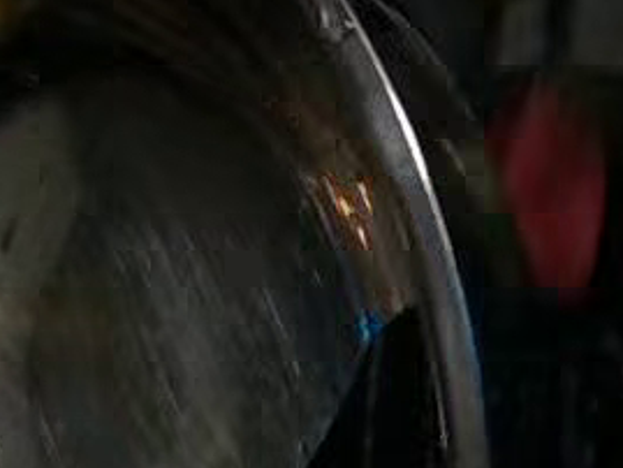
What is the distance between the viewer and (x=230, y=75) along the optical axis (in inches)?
5.09

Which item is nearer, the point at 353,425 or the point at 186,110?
the point at 353,425

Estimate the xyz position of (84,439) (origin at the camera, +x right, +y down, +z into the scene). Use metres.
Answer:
(-0.034, 0.031, 0.150)

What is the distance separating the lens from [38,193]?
0.157 metres

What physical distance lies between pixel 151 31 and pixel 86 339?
4.9cm

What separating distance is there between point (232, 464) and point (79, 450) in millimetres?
29

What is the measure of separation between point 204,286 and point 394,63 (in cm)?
6.6

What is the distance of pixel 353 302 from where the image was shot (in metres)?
0.119

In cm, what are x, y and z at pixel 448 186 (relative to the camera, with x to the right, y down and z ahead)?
(1.2, -0.4, 7.9)

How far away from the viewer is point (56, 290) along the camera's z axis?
155 mm

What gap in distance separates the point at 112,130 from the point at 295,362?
0.048m

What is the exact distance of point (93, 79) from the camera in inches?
5.90

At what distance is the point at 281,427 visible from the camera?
131mm

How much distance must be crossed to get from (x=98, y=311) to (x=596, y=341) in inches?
3.54

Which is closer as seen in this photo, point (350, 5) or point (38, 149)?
point (350, 5)

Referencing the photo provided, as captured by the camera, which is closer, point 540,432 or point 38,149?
point 540,432

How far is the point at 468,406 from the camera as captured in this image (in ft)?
0.261

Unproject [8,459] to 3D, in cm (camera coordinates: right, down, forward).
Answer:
(-4.8, 3.6, 15.8)

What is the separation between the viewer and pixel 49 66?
6.01 inches

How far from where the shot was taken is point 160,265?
141mm

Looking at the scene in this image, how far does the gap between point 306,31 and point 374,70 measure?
1.4 cm
